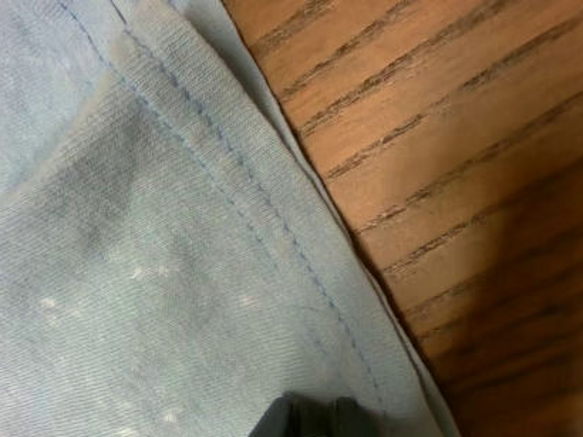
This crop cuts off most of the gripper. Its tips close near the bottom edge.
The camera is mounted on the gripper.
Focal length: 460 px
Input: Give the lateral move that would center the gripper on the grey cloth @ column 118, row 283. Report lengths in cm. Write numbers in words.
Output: left four centimetres
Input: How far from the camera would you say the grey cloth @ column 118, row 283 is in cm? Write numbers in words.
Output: ten centimetres
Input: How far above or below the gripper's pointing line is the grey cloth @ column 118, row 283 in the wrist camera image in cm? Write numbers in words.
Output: up two centimetres
